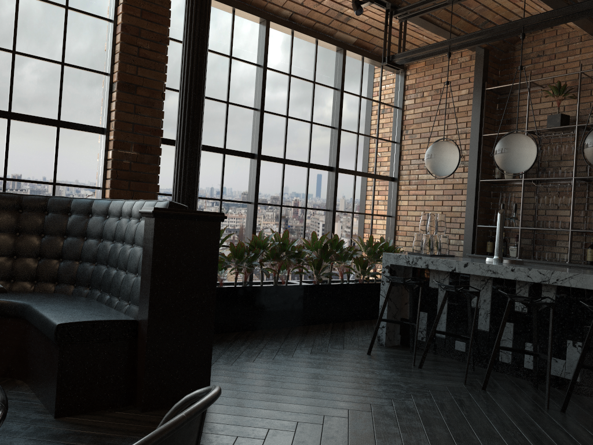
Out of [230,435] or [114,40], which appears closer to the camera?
[230,435]

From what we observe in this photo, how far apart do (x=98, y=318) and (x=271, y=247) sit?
276 cm

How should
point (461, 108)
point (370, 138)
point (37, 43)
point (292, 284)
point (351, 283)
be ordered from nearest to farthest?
1. point (37, 43)
2. point (292, 284)
3. point (351, 283)
4. point (461, 108)
5. point (370, 138)

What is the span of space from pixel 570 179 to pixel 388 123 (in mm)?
2540

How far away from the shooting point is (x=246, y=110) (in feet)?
19.1

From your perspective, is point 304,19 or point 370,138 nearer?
point 304,19

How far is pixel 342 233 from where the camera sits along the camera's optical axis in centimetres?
684

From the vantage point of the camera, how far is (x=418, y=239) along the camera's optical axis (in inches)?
198

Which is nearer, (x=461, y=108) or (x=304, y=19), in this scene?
(x=304, y=19)

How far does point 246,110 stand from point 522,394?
156 inches

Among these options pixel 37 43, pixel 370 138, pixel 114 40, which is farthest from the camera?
pixel 370 138

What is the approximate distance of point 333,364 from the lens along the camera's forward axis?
418 cm

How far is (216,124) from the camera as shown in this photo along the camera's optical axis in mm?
5587

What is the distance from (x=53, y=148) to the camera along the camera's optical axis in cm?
456

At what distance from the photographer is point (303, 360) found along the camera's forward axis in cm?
423

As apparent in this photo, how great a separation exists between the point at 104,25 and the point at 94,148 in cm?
116

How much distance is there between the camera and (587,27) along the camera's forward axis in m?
5.62

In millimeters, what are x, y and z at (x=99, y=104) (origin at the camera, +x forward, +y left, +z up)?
(4795, 1841, 1106)

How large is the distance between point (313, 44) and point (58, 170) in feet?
11.3

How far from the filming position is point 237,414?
9.65ft

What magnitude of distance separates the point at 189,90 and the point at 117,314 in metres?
1.80

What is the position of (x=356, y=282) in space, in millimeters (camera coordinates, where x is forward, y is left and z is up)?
(6664, -778, -778)

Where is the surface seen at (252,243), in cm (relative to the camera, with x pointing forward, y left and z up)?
(542, 47, -22)
